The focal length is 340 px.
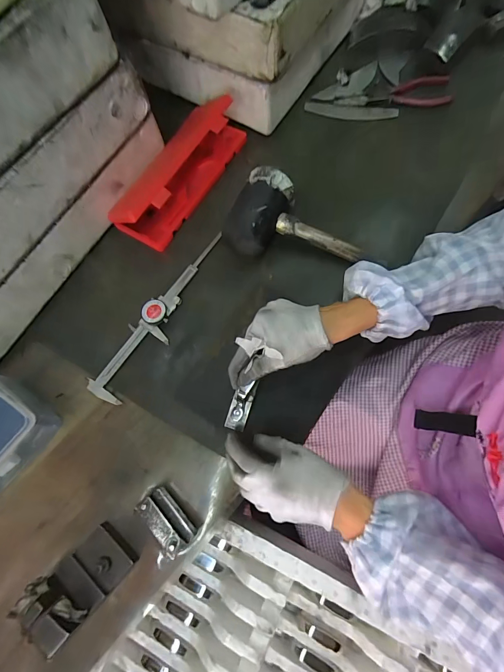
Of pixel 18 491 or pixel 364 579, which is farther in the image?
pixel 18 491

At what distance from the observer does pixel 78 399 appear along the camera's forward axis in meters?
0.483

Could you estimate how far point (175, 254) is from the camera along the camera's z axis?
1.759ft

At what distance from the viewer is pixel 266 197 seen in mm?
478

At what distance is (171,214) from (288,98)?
0.274 meters

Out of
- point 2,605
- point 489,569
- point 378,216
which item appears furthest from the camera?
point 378,216

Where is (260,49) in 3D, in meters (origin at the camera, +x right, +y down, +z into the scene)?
(0.011, -0.383, 0.454)

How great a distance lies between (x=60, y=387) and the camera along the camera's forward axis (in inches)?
19.41

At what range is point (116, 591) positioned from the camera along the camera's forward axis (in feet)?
1.304

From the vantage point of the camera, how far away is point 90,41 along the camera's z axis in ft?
1.211

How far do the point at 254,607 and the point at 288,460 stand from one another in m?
0.255

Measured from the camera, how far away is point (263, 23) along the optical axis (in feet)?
1.382

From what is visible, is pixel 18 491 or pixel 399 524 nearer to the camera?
pixel 399 524

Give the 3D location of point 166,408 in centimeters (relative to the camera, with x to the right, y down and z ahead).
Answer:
(-11.8, 10.0, 47.0)

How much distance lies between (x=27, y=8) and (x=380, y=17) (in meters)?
0.592

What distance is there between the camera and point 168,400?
0.473 m

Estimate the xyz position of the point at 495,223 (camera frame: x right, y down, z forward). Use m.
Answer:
(0.265, -0.123, 0.370)

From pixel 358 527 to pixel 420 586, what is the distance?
0.065 m

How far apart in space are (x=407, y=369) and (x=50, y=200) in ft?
1.749

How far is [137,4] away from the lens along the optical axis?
48.9 cm

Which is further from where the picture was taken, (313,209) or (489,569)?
(313,209)

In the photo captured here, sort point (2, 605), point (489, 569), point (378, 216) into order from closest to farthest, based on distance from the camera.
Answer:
point (489, 569)
point (2, 605)
point (378, 216)

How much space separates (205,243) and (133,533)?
42.3 cm
